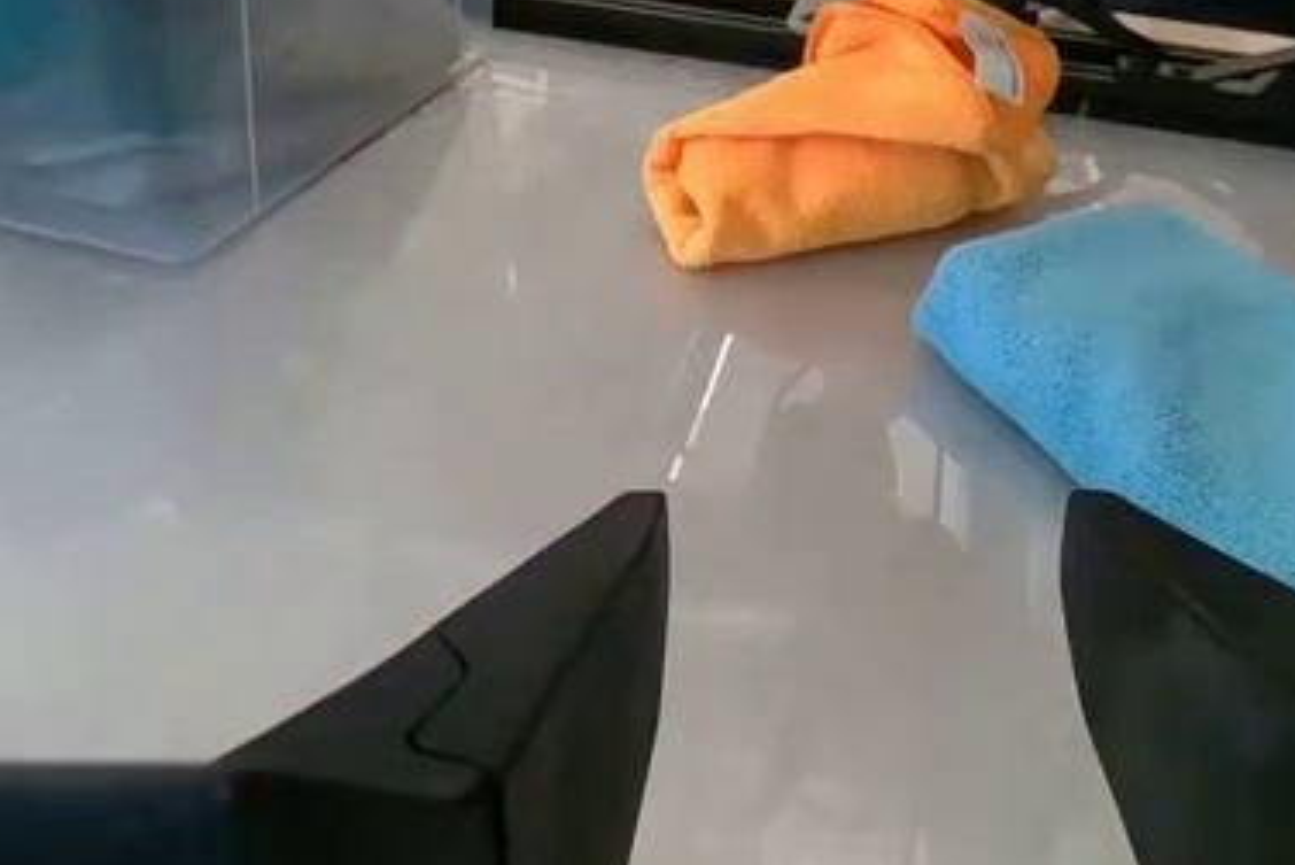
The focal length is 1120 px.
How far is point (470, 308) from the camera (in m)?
0.33
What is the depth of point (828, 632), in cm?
23.4
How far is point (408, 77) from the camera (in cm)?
42.4
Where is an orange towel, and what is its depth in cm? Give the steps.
Pixel: (886, 143)
Edges: (646, 181), (1054, 53)
Size in the image = √((1054 - 646)² + (181 - 53)²) = 428 px
True size ≈ 14.0 cm
Depth = focal length × true size / size in the image = 1120 × 14.0 / 428 = 36.6 cm
